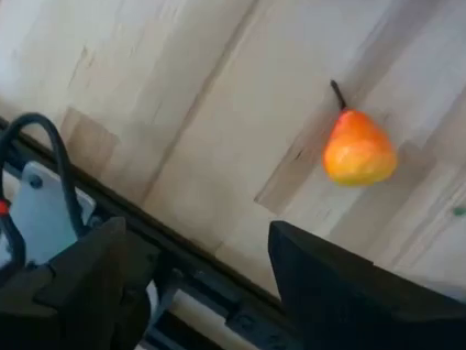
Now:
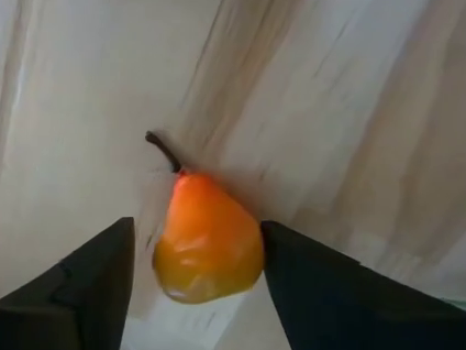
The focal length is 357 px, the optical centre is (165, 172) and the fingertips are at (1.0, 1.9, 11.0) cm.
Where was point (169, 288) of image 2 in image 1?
[335, 173]
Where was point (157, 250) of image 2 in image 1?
[325, 153]
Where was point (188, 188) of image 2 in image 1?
[353, 117]
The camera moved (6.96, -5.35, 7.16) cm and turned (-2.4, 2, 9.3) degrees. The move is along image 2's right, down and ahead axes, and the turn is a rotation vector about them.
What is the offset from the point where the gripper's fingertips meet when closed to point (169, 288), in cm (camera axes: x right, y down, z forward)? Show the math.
Match in image 1: (335, 173)
Lens distortion: small
Corrected for the turn = (335, 173) rotated by (2.4, -2, -9.3) degrees = (317, 132)
Disparity in y = 132 - 288 = -156 px
Pixels from centre = 132 - 172 = -40 px
Depth = (focal length · move down - pixels from centre · move ahead) / disparity = (357 · (-5.35) - (-40) · 7.16) / (-156) = (-1909.95 - (-286.4)) / (-156) = -1623.55 / (-156) = 10.4 cm
Right of the camera = (x - centre x) · depth / focal length = (169 - 165) · 10.4 / 357 = 0.1 cm
Down from the camera = (y - centre y) · depth / focal length = (288 - 172) · 10.4 / 357 = 3.4 cm
From the fingertips = (right, down, depth) - fingertips = (0.1, 3.4, 10.4) - (1.0, 1.9, 11.0) = (-0.9, 1.5, -0.6) cm
Between the fingers? maybe
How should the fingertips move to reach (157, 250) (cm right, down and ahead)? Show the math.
Match in image 1: (325, 153)
Lens distortion: small
Corrected for the turn = (325, 153) rotated by (2.4, -2, -9.3) degrees = (305, 114)
Disparity in x = 305 - 157 = 148 px
Pixels from centre = 305 - 165 = 140 px
Depth = (focal length · move right - pixels from centre · move ahead) / disparity = (357 · 6.96 - 140 · 7.16) / 148 = (2484.72 - 1002.4) / 148 = 1482.32 / 148 = 10.0 cm
Right of the camera = (x - centre x) · depth / focal length = (157 - 165) · 10.0 / 357 = -0.2 cm
Down from the camera = (y - centre y) · depth / focal length = (250 - 172) · 10.0 / 357 = 2.2 cm
From the fingertips = (right, down, depth) - fingertips = (-0.2, 2.2, 10.0) - (1.0, 1.9, 11.0) = (-1.2, 0.3, -1.0) cm
Between the fingers? yes
